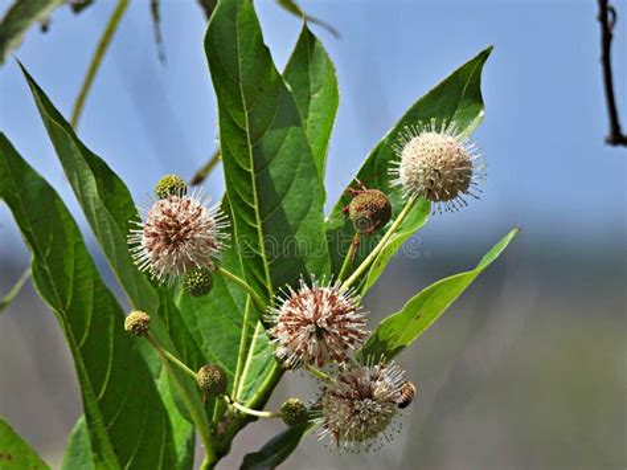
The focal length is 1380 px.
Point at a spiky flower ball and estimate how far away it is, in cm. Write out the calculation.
Position in the image: (179, 236)
Endpoints: (135, 260), (221, 213)
Apparent size = √((221 - 135)² + (260 - 213)²) = 98 px
Actual size ≈ 3.2 cm
Depth = focal length · actual size / apparent size = 1380 · 3.2 / 98 = 45.1 cm
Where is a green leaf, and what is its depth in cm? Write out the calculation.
Position in the image: (380, 159)
Endpoints: (330, 254), (491, 48)
Apparent size = √((491 - 330)² + (254 - 48)²) = 261 px
Actual size ≈ 9.1 cm
Depth = focal length · actual size / apparent size = 1380 · 9.1 / 261 = 48.1 cm
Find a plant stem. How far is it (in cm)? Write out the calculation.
Position in the image: (380, 244)
Endpoints: (343, 289), (417, 196)
Apparent size = √((417 - 343)² + (289 - 196)²) = 119 px
Actual size ≈ 3.8 cm
Depth = focal length · actual size / apparent size = 1380 · 3.8 / 119 = 44.1 cm
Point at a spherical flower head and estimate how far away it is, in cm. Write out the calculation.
Position in the image: (316, 325)
Endpoints: (270, 335), (364, 314)
Apparent size = √((364 - 270)² + (335 - 314)²) = 96 px
Actual size ≈ 3.1 cm
Depth = focal length · actual size / apparent size = 1380 · 3.1 / 96 = 44.6 cm
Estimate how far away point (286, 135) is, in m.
0.452
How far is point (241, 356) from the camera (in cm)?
46.6
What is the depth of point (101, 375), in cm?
44.8
